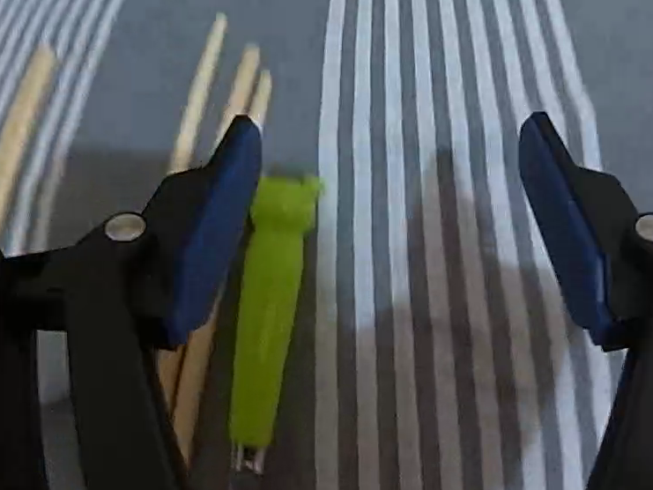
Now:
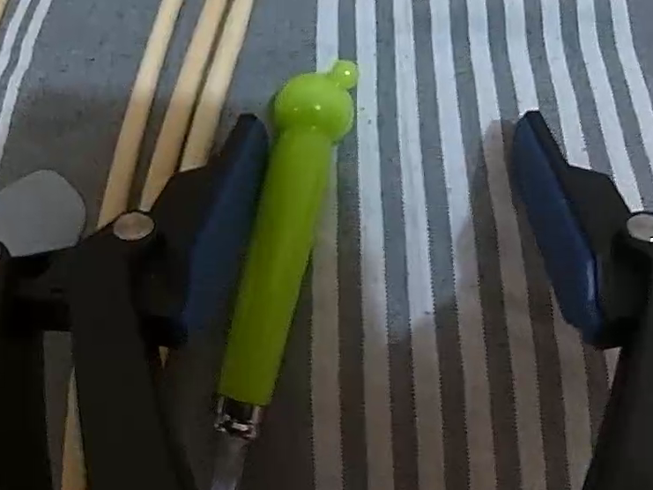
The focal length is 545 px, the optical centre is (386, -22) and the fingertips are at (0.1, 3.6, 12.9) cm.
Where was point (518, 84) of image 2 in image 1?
[496, 214]
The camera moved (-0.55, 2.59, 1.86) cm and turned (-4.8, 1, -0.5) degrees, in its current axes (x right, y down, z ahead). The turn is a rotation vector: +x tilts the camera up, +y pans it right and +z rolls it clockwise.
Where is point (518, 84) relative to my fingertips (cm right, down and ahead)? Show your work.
In image 1: (496, 214)
Lens distortion: too large to triangulate
Depth by eye ≈ 13.5 cm
Right of the camera = (x − centre x) × depth ÷ focal length = (518 − 386) × 13.5 ÷ 545 = 3.3 cm
Down from the camera = (y − centre y) × depth ÷ focal length = (84 − (-22)) × 13.5 ÷ 545 = 2.6 cm
Offset = (right, down, depth) − fingertips = (3.3, 2.6, 13.5) − (0.1, 3.6, 12.9) = (3.2, -1.0, 0.6) cm
Between the fingers? maybe
